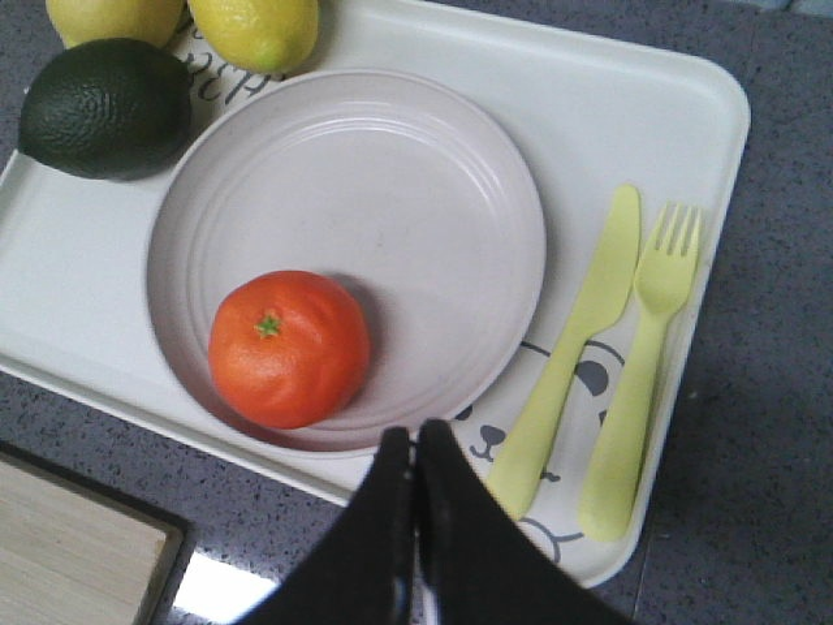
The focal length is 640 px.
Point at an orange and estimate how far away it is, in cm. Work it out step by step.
Pixel: (290, 337)
Edges: (208, 349), (370, 349)
Size in the image = 370 − 208 = 162 px
True size ≈ 7.0 cm
Depth = focal length × true size / size in the image = 640 × 7.0 / 162 = 27.7 cm
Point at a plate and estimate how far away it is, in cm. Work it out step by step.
Pixel: (368, 179)
Edges: (147, 261), (544, 261)
Size in the image = 544 − 147 = 397 px
True size ≈ 19.7 cm
Depth = focal length × true size / size in the image = 640 × 19.7 / 397 = 31.8 cm
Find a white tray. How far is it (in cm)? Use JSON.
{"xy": [600, 113], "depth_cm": 34.0}
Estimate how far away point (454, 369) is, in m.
0.313
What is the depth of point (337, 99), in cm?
36.1
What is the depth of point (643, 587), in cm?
27.9
